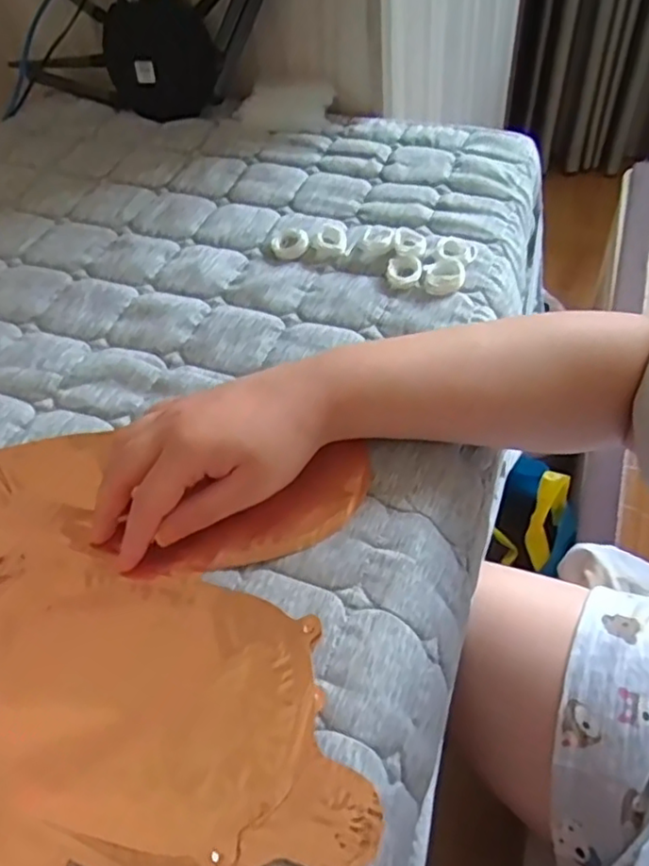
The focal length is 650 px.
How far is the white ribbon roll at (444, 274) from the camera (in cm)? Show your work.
Endpoints: (423, 277), (465, 277)
Real size ~ 3.3 cm
Size in pixels = 465 - 423 = 42 px
Depth = focal length * real size / size in pixels = 650 * 3.3 / 42 = 51.1 cm
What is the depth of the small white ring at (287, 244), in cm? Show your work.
Endpoints: (269, 245), (309, 244)
Real size ~ 3.3 cm
Size in pixels = sqrt((309 - 269)**2 + (245 - 244)**2) = 40 px
Depth = focal length * real size / size in pixels = 650 * 3.3 / 40 = 53.6 cm
